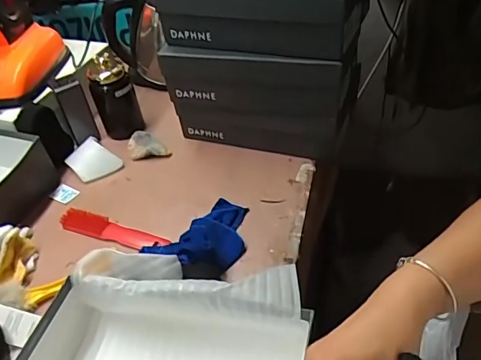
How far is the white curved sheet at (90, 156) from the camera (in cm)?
83.8
